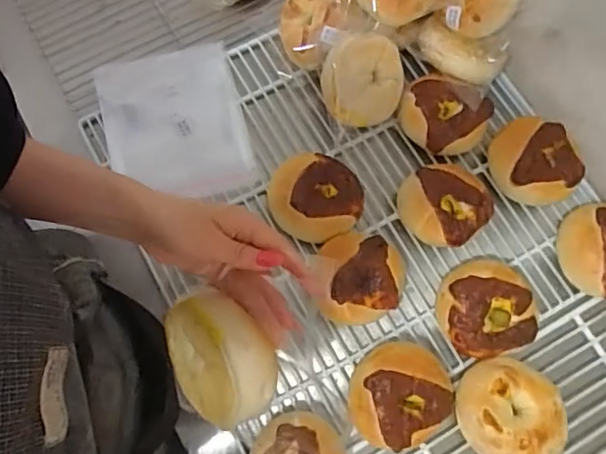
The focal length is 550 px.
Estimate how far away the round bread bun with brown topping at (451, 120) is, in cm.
71.4
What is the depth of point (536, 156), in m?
0.677
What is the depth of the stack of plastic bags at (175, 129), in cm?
73.2
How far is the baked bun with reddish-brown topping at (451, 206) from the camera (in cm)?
67.7
